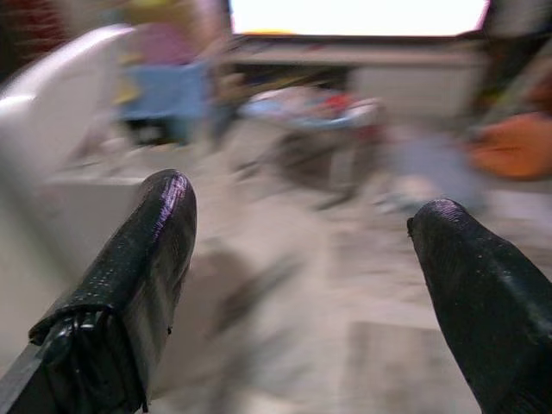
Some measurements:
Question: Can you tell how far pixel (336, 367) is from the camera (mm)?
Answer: 841

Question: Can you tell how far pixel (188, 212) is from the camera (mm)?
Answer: 89

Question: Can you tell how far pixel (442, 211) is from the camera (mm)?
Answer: 92

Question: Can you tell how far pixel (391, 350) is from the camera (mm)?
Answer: 862

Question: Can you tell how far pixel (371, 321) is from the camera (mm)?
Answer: 916

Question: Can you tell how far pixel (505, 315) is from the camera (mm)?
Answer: 63

